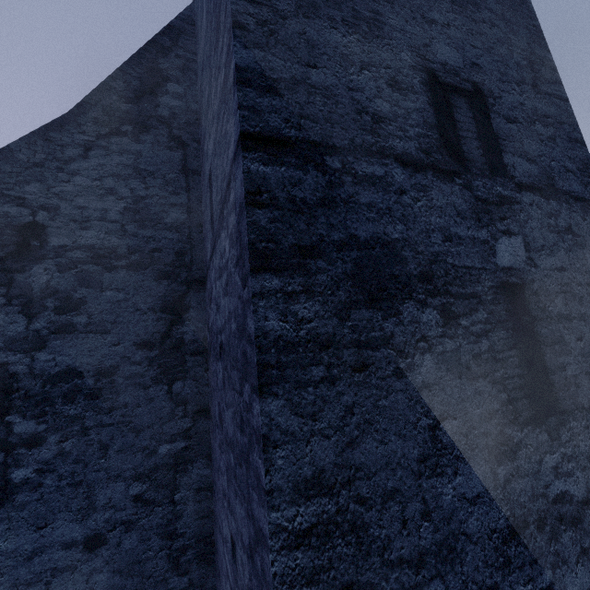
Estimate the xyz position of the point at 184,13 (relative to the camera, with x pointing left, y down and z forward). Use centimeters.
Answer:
(176, -449, 471)

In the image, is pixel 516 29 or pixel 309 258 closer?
pixel 309 258

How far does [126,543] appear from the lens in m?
2.87

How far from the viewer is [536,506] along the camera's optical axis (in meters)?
1.56

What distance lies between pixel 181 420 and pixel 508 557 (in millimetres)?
2962

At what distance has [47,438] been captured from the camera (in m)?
2.87

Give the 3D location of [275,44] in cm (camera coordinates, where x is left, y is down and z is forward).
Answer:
(12, -146, 172)

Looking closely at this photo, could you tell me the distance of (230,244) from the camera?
1806mm

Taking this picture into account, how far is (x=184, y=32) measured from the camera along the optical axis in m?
4.62

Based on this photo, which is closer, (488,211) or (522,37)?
(488,211)

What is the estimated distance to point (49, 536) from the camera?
2705 millimetres

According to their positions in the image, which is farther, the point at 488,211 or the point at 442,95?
the point at 442,95

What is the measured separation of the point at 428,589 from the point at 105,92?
567cm

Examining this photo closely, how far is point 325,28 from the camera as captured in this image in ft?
6.29

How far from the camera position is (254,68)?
1625 millimetres

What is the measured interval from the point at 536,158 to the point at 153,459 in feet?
15.0

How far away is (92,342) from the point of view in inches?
126

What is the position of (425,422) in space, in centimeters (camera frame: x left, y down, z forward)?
(-64, 63, 145)

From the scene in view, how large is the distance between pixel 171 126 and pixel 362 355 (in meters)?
4.32

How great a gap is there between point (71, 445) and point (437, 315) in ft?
11.6

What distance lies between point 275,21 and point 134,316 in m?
3.03

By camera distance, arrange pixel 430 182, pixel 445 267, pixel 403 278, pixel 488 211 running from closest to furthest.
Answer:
pixel 403 278
pixel 445 267
pixel 430 182
pixel 488 211

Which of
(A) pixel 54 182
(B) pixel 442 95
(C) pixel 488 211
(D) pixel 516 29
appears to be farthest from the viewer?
(A) pixel 54 182
